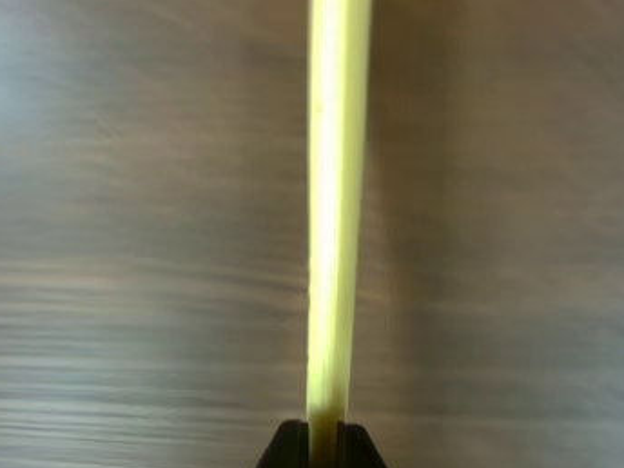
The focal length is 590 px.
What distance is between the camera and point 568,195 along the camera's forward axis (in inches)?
4.48

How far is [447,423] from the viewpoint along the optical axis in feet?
0.433

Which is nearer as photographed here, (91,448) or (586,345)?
(586,345)

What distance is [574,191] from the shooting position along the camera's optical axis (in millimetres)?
113

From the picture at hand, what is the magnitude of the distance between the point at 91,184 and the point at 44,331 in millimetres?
38

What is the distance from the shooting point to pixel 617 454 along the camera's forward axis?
0.129 metres

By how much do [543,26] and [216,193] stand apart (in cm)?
7.0

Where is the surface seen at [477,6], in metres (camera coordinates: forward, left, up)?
(0.106, -0.030, 0.041)

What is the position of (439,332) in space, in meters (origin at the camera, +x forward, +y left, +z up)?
(0.125, -0.027, -0.021)

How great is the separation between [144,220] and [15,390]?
57 mm

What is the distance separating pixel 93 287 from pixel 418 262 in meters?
0.072

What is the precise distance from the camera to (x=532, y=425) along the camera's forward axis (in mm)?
130

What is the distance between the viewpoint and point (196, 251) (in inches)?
4.96

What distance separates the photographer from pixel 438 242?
119mm

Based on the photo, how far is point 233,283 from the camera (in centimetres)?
12.7

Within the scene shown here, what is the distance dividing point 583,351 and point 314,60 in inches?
3.21

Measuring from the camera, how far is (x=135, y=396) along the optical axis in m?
0.139

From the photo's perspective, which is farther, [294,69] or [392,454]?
[392,454]

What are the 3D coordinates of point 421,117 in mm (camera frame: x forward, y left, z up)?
(112, -21, 22)

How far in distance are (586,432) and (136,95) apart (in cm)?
12.0

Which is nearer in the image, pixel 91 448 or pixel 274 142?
pixel 274 142
